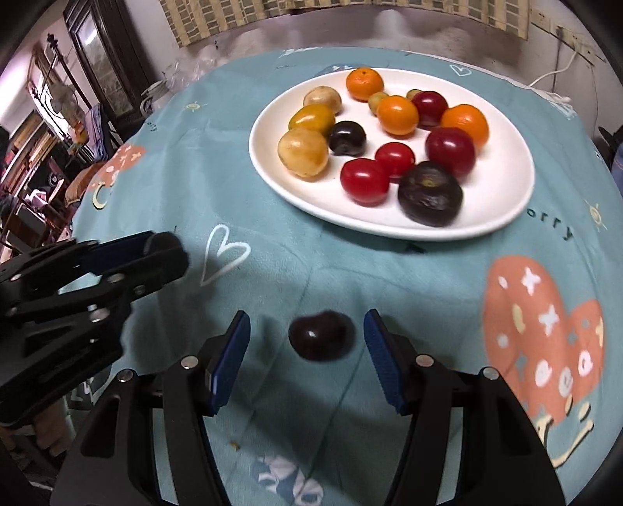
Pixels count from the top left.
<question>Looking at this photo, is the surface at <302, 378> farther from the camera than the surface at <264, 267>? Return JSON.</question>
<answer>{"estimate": false}</answer>
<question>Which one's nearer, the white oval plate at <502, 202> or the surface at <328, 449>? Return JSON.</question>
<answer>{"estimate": "surface at <328, 449>"}</answer>
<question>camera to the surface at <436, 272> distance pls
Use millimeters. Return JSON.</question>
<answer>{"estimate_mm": 132}</answer>
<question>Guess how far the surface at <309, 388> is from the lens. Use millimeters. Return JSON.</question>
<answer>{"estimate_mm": 117}</answer>
